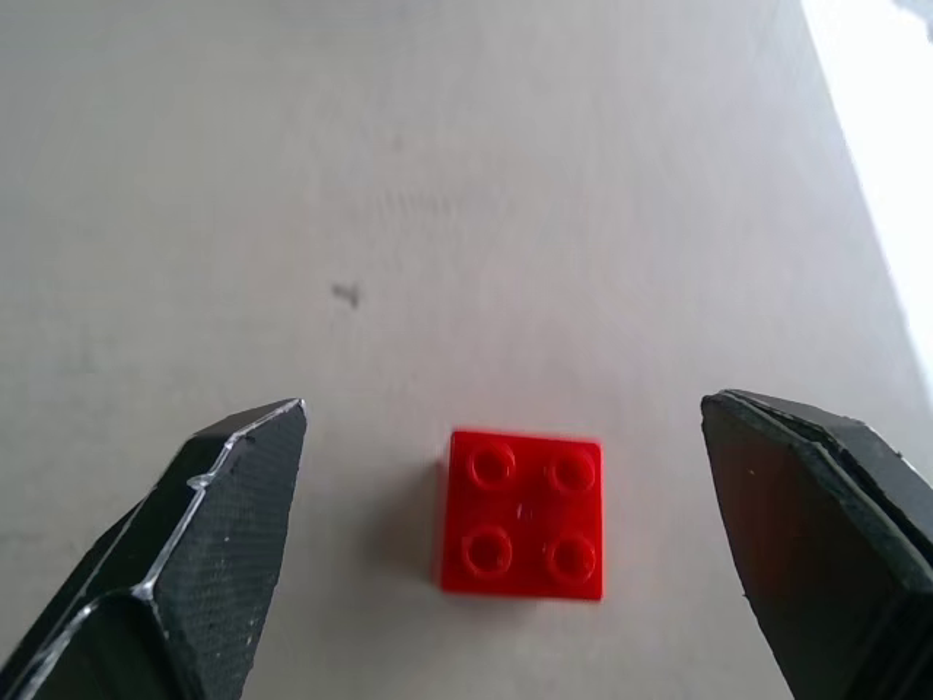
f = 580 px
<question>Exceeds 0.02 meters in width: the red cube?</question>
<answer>yes</answer>
